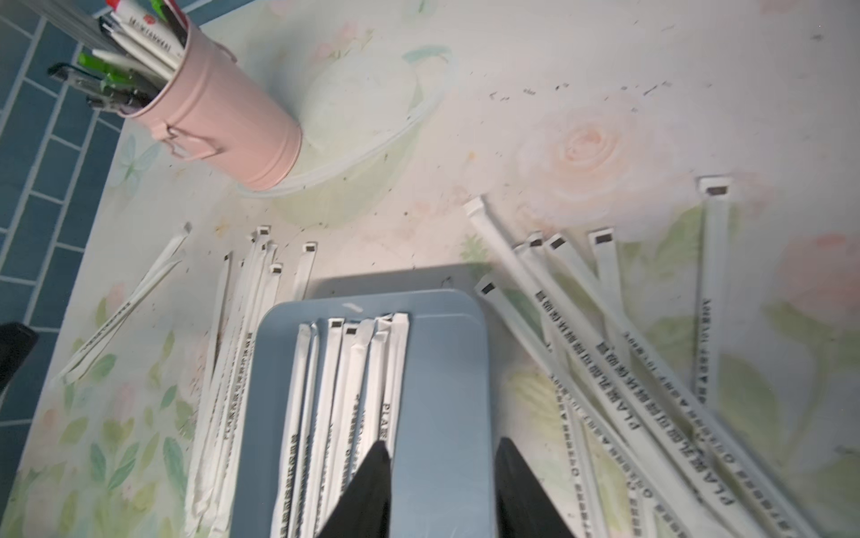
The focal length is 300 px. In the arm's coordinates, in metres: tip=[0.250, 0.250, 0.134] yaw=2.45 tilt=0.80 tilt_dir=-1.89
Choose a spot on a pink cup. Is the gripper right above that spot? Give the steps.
Pink cup: at (219, 122)
Where the gripper would land: (500, 407)
Error right in the image ~ -0.222 m
Error up in the image ~ 0.218 m
Image right, in the arm's axes = (cos(yaw), sin(yaw)) = (cos(2.45), sin(2.45)) = (-0.770, 0.638)
Image up, in the arm's axes = (-sin(yaw), cos(yaw)) = (-0.638, -0.770)
Move = error right * image right + error up * image up = -0.222 * (-0.770, 0.638) + 0.218 * (-0.638, -0.770) = (0.032, -0.309) m
Target = tip + move = (0.250, 0.250) + (0.032, -0.309) = (0.282, -0.059) m
Length of the move = sqrt(0.032**2 + (-0.309)**2) = 0.311 m
Lined up (within 0.02 m)? 0.311 >= 0.02, so no
